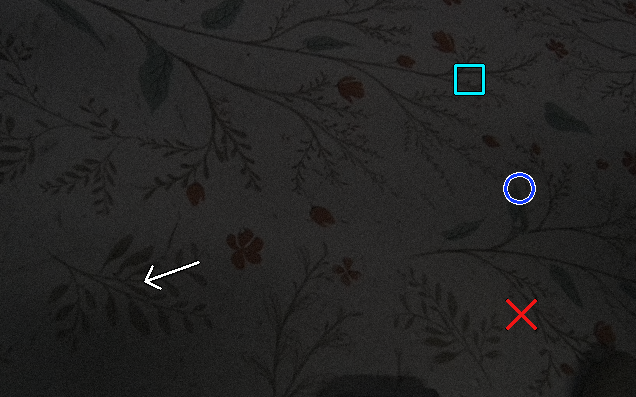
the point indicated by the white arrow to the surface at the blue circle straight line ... 19.3 centimeters.
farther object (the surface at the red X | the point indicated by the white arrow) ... The surface at the red X.
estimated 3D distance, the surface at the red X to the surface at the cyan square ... 13.0 centimeters.
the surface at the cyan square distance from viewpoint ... 31.0 centimeters.
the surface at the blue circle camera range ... 28.2 centimeters.
